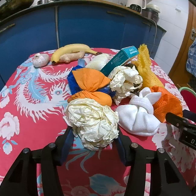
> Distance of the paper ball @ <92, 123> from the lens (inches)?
3.3 in
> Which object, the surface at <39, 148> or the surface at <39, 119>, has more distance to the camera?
The surface at <39, 119>
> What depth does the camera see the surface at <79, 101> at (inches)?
4.0 in
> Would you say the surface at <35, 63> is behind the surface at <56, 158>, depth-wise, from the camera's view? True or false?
True
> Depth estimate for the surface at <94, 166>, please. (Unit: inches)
3.7 in
